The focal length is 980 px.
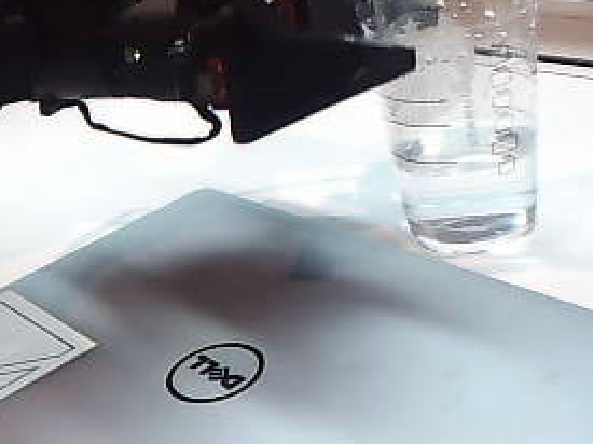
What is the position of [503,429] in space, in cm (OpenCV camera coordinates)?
(6.8, 6.9, 32.6)

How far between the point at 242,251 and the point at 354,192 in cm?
11.1

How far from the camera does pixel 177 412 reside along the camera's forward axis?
369 mm

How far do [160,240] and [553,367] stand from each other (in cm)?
22.9

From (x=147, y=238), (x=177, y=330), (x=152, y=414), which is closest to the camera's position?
(x=152, y=414)

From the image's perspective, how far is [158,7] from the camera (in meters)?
0.473

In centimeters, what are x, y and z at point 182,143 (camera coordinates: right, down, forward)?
(-7.5, -5.1, 63.6)

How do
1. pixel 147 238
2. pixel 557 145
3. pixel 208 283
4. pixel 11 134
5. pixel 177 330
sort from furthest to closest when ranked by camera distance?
pixel 11 134, pixel 557 145, pixel 147 238, pixel 208 283, pixel 177 330

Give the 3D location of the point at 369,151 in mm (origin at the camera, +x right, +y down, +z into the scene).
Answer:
(46, -44, 620)

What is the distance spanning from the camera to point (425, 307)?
404 mm

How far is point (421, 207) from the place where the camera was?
0.482 meters

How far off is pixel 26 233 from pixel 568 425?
38.7 centimetres

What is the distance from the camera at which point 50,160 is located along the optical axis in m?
0.718

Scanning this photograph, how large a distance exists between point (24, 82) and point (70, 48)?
1.11 inches

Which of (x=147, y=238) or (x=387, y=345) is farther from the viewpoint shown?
(x=147, y=238)

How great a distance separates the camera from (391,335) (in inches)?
15.32

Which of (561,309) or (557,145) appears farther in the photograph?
(557,145)

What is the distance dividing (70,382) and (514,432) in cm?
18.2

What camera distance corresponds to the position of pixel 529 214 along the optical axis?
0.480 metres

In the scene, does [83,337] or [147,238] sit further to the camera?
[147,238]

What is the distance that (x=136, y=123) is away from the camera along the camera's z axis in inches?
29.75

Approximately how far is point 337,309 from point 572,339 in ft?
0.322

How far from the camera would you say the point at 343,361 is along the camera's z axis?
0.380 meters
